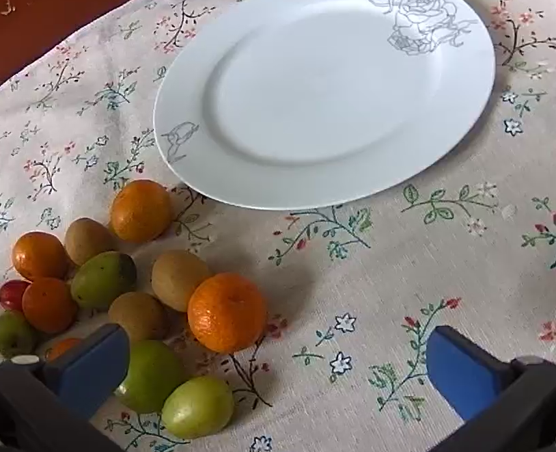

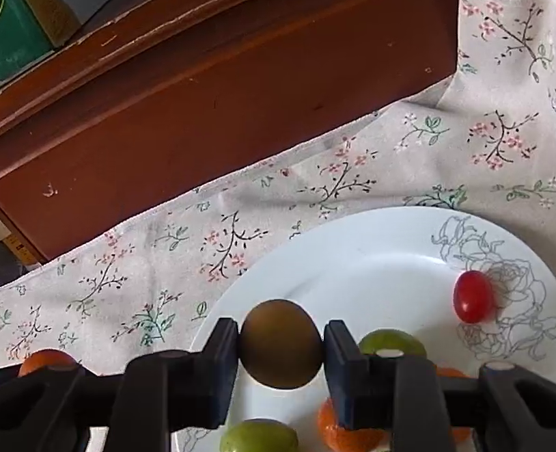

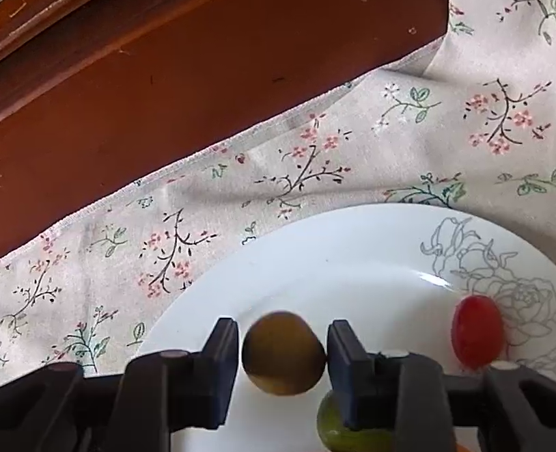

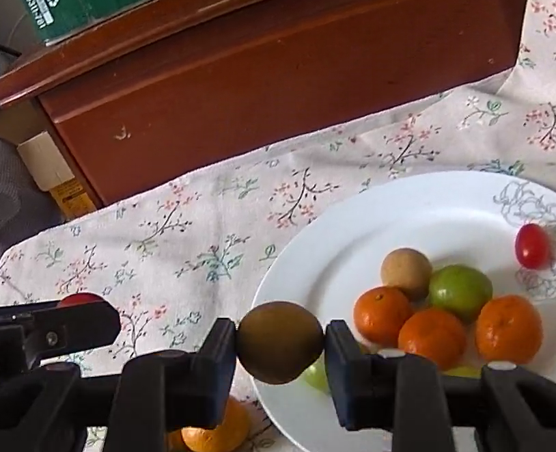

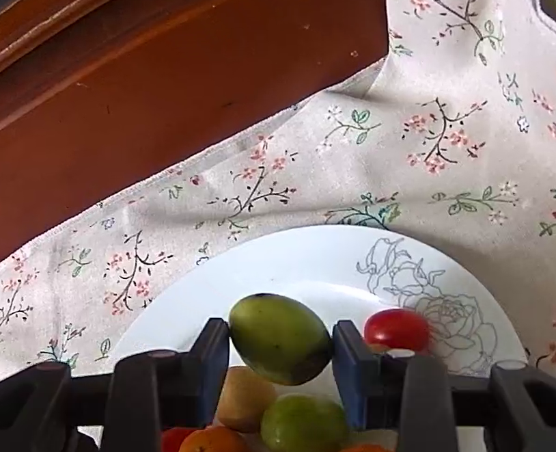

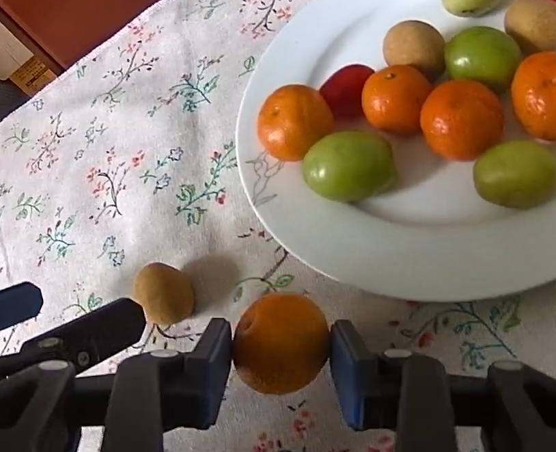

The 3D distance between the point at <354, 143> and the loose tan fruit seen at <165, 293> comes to 10.1 centimeters.
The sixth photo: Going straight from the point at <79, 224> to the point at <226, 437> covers 17.4 centimeters.
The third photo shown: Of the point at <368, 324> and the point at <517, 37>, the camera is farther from the point at <517, 37>.
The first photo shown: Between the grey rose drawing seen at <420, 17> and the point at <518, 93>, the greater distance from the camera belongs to the grey rose drawing seen at <420, 17>.
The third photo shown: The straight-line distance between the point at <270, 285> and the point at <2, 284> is 24.0 centimeters.
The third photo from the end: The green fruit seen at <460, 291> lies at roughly 23.7 centimeters from the camera.
